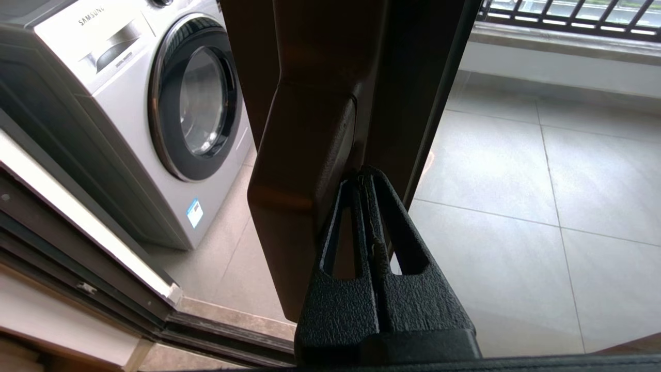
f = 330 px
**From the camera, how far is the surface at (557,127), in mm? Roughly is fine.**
About 1756 mm from the camera.

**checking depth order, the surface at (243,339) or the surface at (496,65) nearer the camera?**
The surface at (243,339) is the nearer one.

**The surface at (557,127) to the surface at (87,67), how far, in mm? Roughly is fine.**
The distance is about 2021 mm.

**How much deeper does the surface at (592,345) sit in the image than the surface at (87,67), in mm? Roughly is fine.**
My estimate is 478 mm.

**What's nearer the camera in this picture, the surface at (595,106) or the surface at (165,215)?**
The surface at (165,215) is the nearer one.

